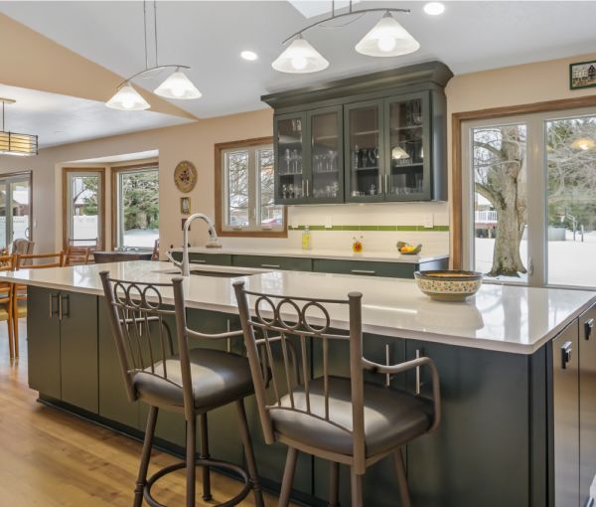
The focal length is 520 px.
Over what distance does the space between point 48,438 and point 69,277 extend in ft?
2.95

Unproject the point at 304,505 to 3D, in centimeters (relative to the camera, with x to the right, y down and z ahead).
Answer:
(3, 102, 208)

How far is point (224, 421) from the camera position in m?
2.30

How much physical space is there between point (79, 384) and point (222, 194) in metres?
3.44

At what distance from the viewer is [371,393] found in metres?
1.59

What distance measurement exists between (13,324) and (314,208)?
2963 millimetres

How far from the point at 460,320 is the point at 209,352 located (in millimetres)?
1002

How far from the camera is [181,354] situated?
1739mm

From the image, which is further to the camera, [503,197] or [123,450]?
[503,197]

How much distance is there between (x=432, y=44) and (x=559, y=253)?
1897 millimetres

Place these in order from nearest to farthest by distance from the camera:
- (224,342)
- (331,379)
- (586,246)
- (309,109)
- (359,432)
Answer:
(359,432) < (331,379) < (224,342) < (586,246) < (309,109)

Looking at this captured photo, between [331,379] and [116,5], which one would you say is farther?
[116,5]

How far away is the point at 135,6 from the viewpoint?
405cm

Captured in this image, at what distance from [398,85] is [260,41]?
1.20 m

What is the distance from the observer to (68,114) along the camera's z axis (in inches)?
233

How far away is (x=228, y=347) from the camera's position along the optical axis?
2.22 metres

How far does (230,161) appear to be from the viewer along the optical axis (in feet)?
20.0

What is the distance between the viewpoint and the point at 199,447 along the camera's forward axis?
2.36 meters

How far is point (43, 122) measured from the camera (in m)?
6.32

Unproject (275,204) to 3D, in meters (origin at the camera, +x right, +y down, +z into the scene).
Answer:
(-0.23, -0.50, 5.20)

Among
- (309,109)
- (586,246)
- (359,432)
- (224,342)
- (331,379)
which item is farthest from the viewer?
(309,109)

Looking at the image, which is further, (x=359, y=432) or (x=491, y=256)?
(x=491, y=256)

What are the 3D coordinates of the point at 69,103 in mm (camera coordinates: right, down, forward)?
(-2414, -1576, 5434)
